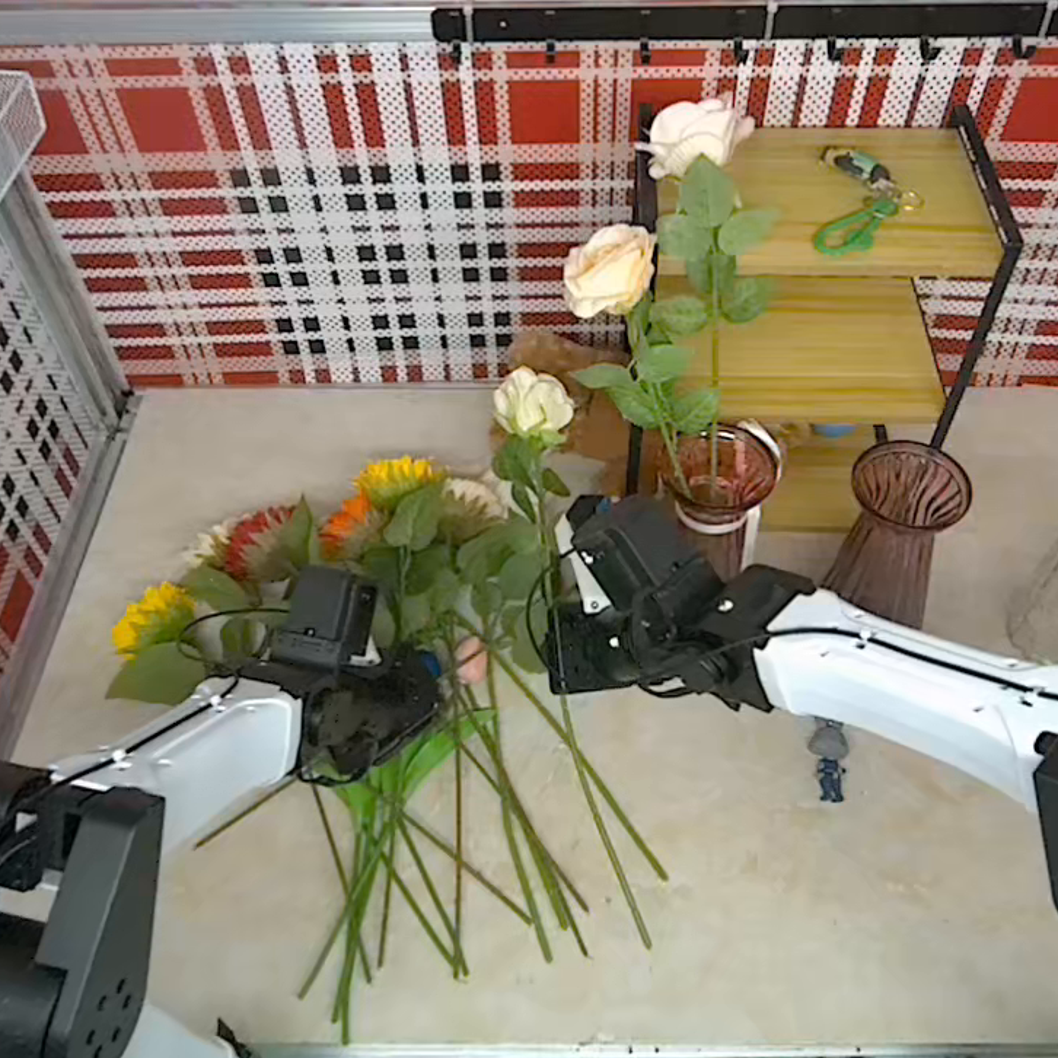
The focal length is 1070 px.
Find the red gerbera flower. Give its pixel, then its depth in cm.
(257, 547), 98.8 cm
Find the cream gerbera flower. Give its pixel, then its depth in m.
(210, 544), 1.031 m
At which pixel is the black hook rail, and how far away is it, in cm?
(926, 25), 91.3 cm
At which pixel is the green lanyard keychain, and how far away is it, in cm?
(848, 233), 87.4 cm
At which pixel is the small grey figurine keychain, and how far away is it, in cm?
(829, 742), 94.8 cm
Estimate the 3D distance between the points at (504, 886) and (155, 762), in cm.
42.1
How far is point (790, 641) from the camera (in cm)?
61.1
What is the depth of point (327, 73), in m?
0.980
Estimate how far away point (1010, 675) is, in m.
0.540
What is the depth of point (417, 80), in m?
0.988
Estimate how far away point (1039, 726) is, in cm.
50.8
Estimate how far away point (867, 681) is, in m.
0.573
